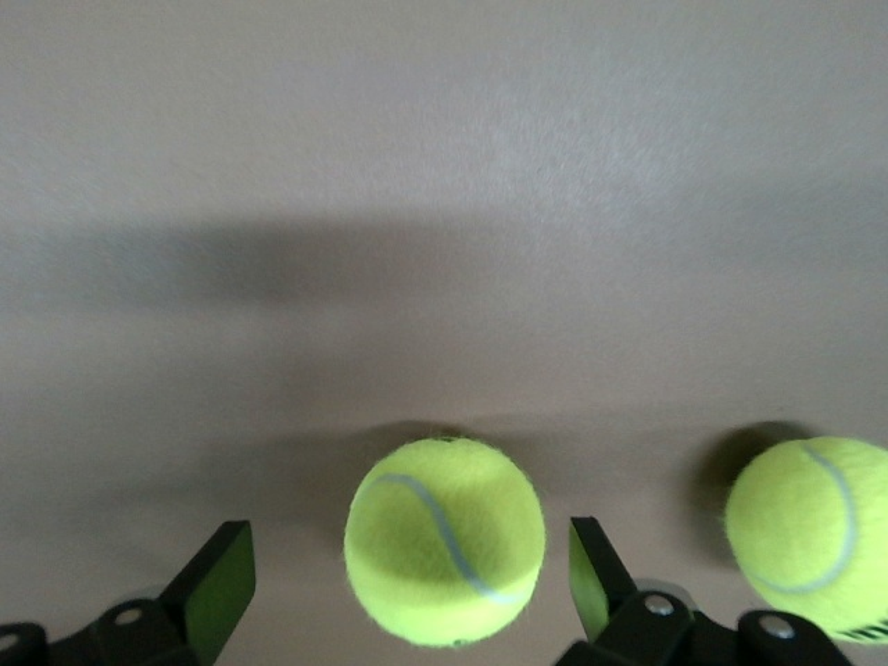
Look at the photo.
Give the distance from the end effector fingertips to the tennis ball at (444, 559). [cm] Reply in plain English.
Measured from the fingertips, the tennis ball at (444, 559) is 1.8 centimeters away.

